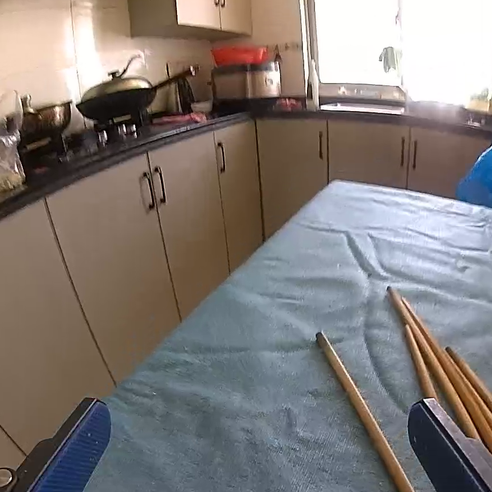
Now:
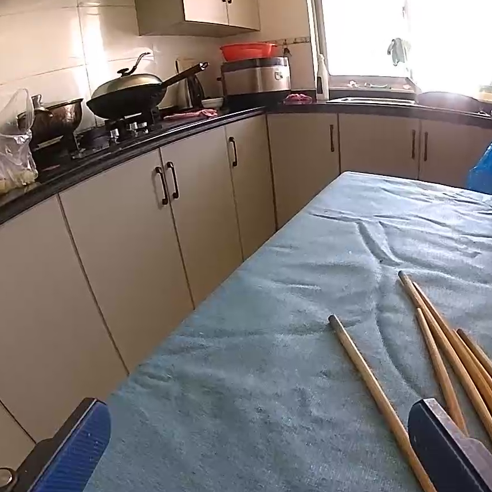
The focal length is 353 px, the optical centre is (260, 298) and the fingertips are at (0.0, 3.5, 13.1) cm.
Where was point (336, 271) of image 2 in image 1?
[324, 285]
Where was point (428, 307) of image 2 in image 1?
[417, 324]
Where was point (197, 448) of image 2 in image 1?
[182, 467]
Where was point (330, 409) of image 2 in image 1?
[317, 429]
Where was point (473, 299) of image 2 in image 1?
[463, 315]
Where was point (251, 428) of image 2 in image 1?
[236, 448]
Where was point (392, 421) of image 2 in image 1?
[379, 441]
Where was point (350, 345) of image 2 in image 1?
[337, 362]
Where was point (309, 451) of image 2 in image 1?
[295, 471]
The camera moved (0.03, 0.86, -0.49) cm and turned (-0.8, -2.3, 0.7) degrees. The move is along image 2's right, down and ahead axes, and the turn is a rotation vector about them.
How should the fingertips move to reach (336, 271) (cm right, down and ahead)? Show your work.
Same point in image 1: (324, 285)
Lens distortion: small
With the camera's turn undone = (324, 285) rotated by (0.8, 2.3, -0.7) degrees = (339, 279)
Disparity in y = 279 − 271 = 8 px, too small to triangulate
Estimated depth ≈ 35.1 cm
Right of the camera ≈ 7.7 cm
Down from the camera ≈ -2.8 cm
From the fingertips = (right, down, depth) − fingertips = (7.7, -2.8, 35.1) − (0.0, 3.5, 13.1) = (7.7, -6.3, 22.0) cm
Is that point where the fingertips would close? no
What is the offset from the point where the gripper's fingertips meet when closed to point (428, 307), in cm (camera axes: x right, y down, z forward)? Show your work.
Same point in image 1: (417, 324)
Lens distortion: too large to triangulate
Estimated depth ≈ 28.8 cm
Right of the camera ≈ 14.9 cm
Down from the camera ≈ 0.8 cm
From the fingertips = (right, down, depth) − fingertips = (14.9, 0.8, 28.8) − (0.0, 3.5, 13.1) = (14.9, -2.7, 15.7) cm
Is that point where the fingertips would close? no
